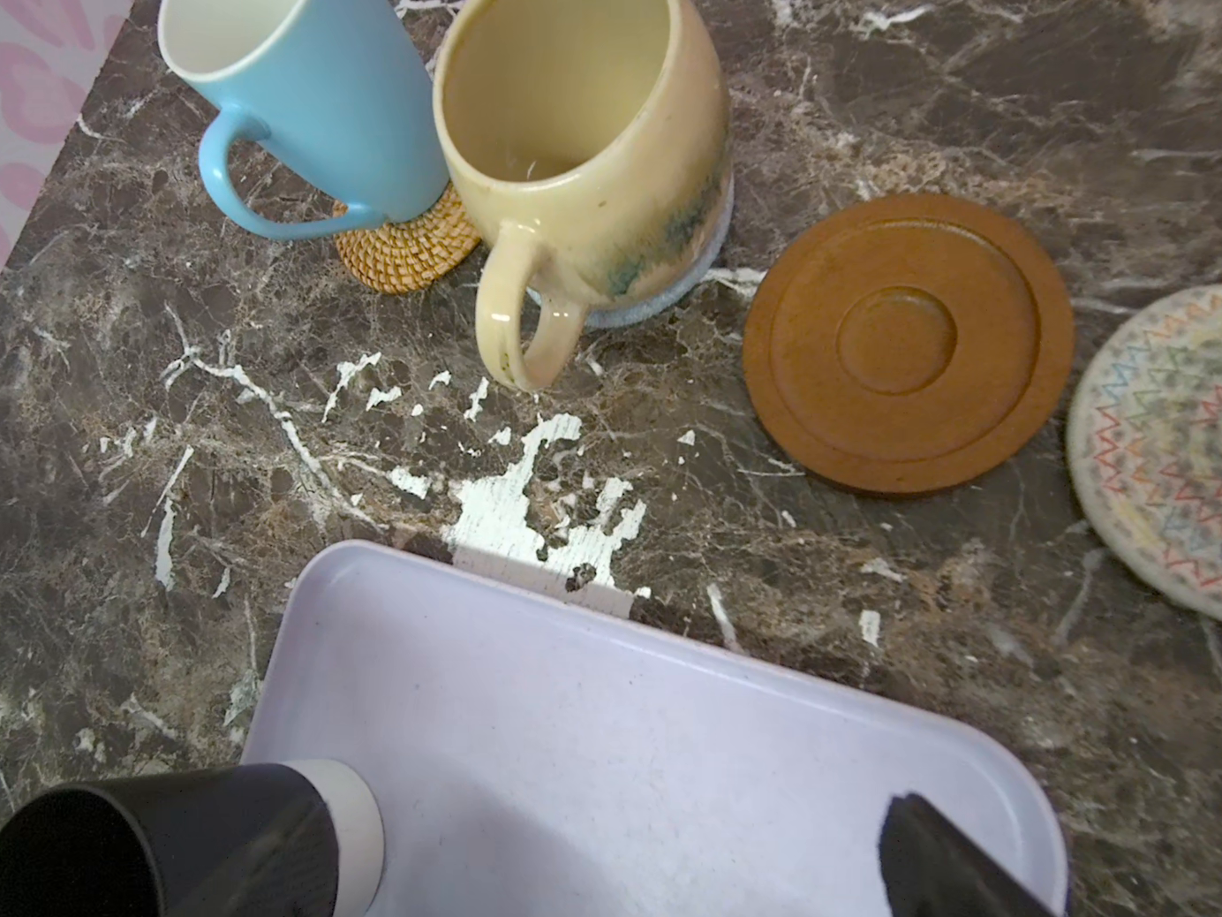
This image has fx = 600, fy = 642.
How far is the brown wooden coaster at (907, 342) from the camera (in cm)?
21.9
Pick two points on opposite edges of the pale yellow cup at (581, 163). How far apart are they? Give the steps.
True size ≈ 9.3 cm
Edges: (453, 189), (728, 135)
Size in pixels = √((728 - 453)² + (189 - 135)²) = 280 px
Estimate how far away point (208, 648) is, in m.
0.31
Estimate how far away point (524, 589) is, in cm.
25.9
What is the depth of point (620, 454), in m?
0.26
